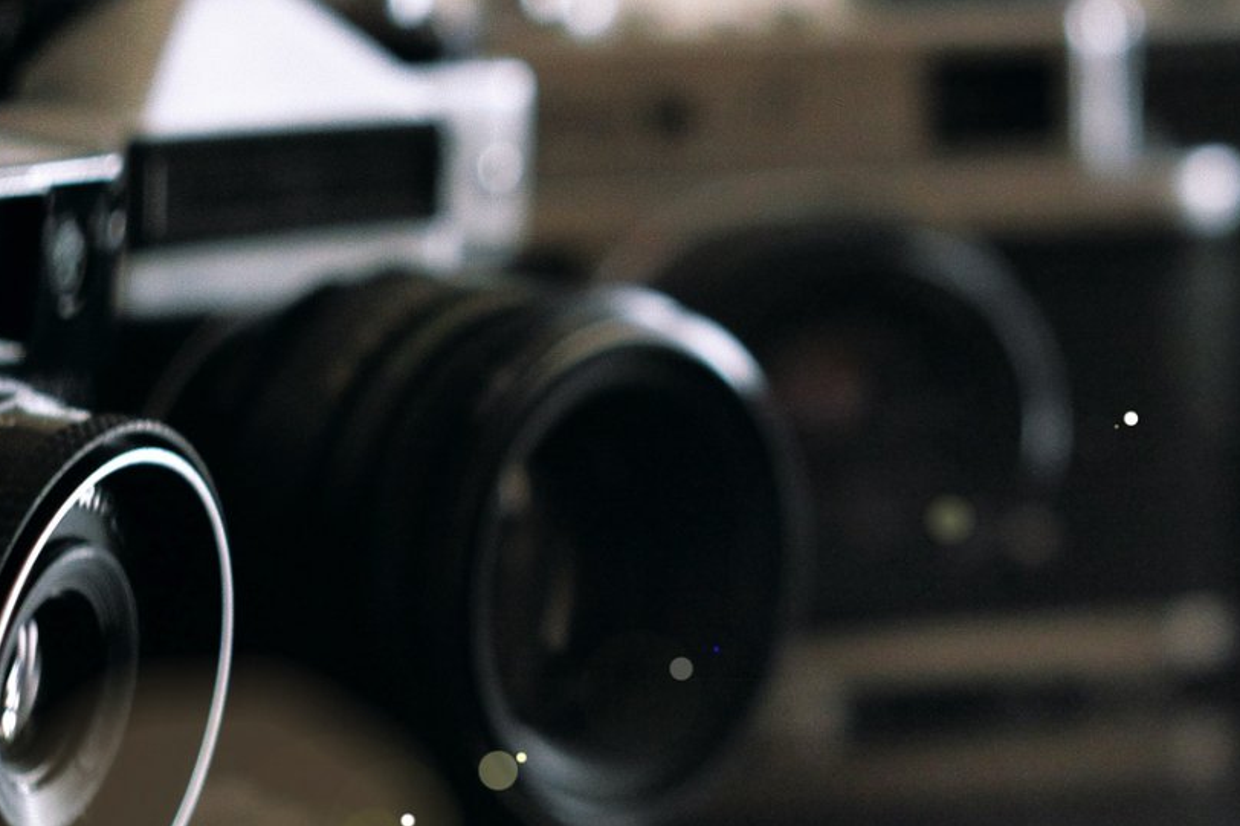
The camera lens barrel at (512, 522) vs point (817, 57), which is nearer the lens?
The camera lens barrel at (512, 522)
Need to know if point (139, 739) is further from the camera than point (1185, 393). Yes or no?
No
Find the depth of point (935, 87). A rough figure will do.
Around 500 millimetres
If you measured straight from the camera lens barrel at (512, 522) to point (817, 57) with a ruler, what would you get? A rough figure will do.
Around 93 millimetres
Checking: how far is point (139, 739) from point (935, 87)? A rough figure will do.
Around 152 millimetres
